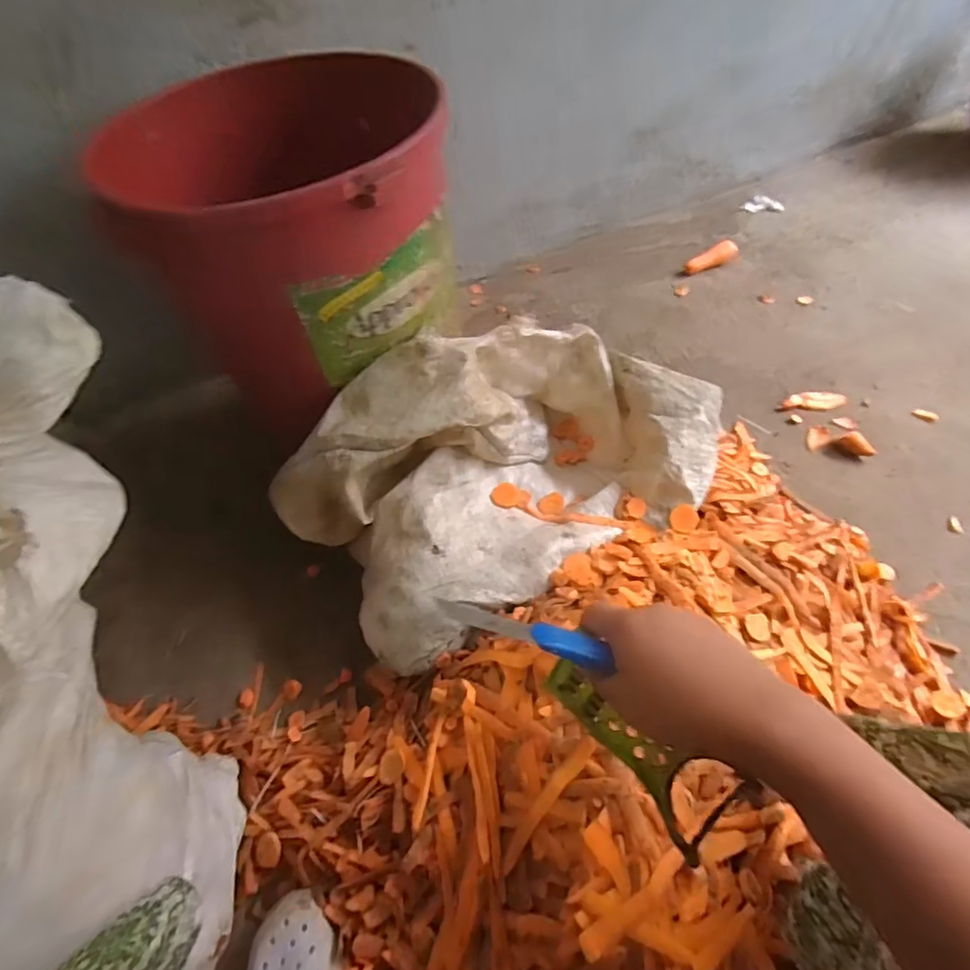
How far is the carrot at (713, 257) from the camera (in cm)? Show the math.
Edge pixels: (684, 274), (735, 244)
Physical size ≈ 13.5 cm
Apparent size = sqrt((735 - 684)^2 + (274 - 244)^2) = 59 px
Focal length ≈ 560 px
Distance = focal length * physical size / apparent size = 560 * 13.5 / 59 = 128.1 cm
